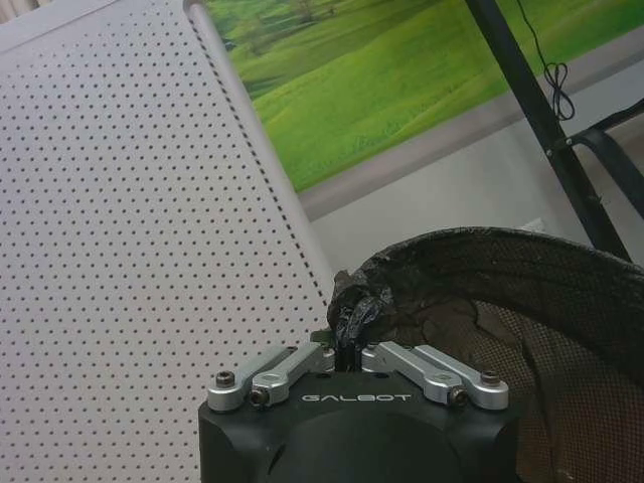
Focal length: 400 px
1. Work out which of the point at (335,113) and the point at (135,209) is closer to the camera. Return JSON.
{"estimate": "point at (135,209)"}
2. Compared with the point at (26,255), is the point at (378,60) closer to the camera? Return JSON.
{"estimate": false}
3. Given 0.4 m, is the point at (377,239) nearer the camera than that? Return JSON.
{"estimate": false}
